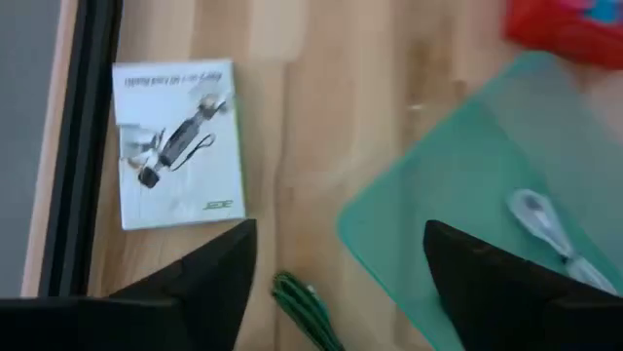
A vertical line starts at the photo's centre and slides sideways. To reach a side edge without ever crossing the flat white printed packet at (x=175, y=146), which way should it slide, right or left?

Right.

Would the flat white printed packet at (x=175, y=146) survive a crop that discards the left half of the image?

No.

